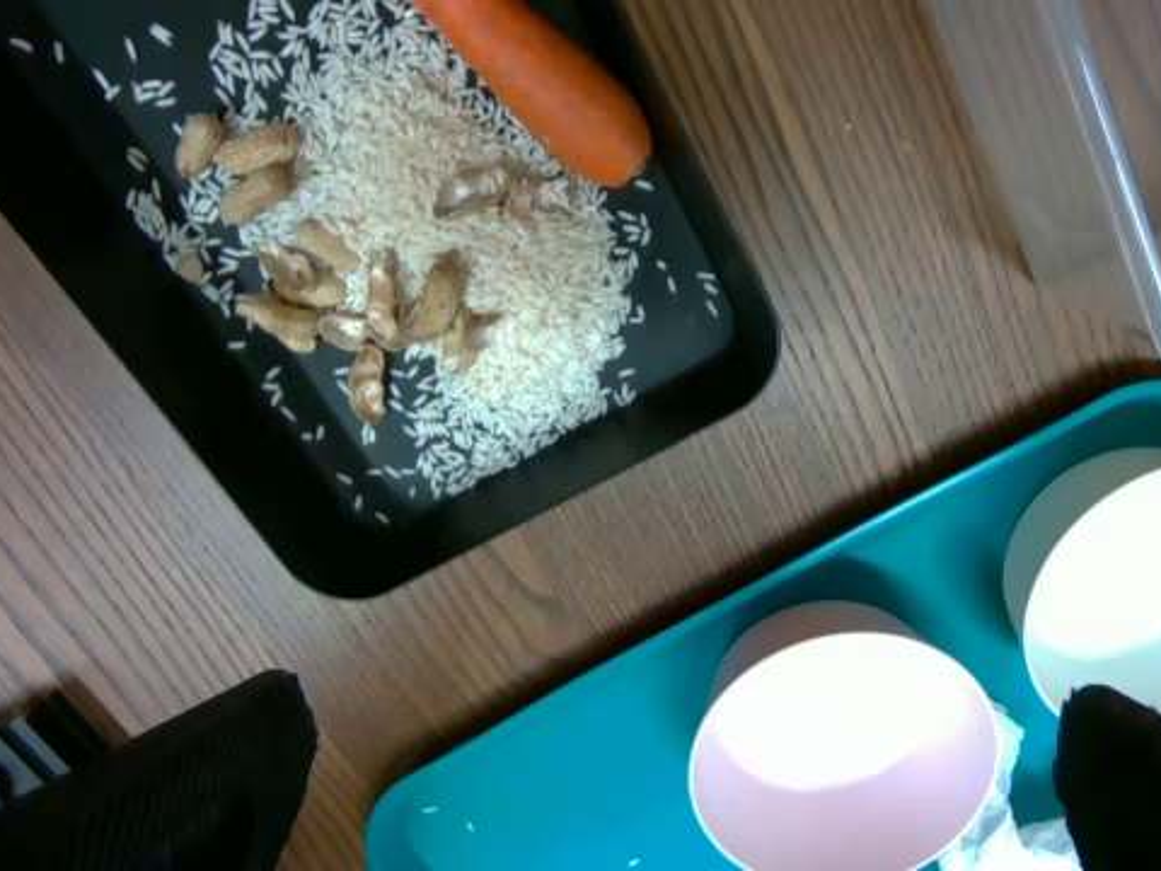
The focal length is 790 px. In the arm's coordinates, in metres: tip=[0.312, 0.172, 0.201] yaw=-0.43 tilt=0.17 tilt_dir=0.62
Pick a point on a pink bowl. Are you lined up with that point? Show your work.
Pink bowl: pixel (842, 753)
Going straight down, the gripper lands at: (640, 358)
Error right in the image: about 0.088 m
Error up in the image: about -0.179 m
Image right, in the arm's axes = (cos(yaw), sin(yaw)) = (cos(-0.43), sin(-0.43)) = (0.909, -0.417)
Image up, in the arm's axes = (-sin(yaw), cos(yaw)) = (0.417, 0.909)
Move = error right * image right + error up * image up = 0.088 * (0.909, -0.417) + (-0.179) * (0.417, 0.909) = (0.005, -0.199) m
Goal = tip + move = (0.312, 0.172) + (0.005, -0.199) = (0.317, -0.027) m
Distance to move = sqrt(0.005^2 + (-0.199)^2) = 0.199 m
Lined up (within 0.02 m)? 0.199 >= 0.02, so no
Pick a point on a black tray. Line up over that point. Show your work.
Black tray: pixel (15, 110)
Going straight down, the gripper lands at: (640, 358)
Error right in the image: about -0.195 m
Error up in the image: about 0.082 m
Image right, in the arm's axes = (cos(yaw), sin(yaw)) = (cos(-0.43), sin(-0.43)) = (0.909, -0.417)
Image up, in the arm's axes = (-sin(yaw), cos(yaw)) = (0.417, 0.909)
Move = error right * image right + error up * image up = -0.195 * (0.909, -0.417) + 0.082 * (0.417, 0.909) = (-0.143, 0.156) m
Goal = tip + move = (0.312, 0.172) + (-0.143, 0.156) = (0.169, 0.328) m
Distance to move = sqrt((-0.143)^2 + 0.156^2) = 0.212 m
Lined up to begin with (within 0.02 m)? 0.212 >= 0.02, so no
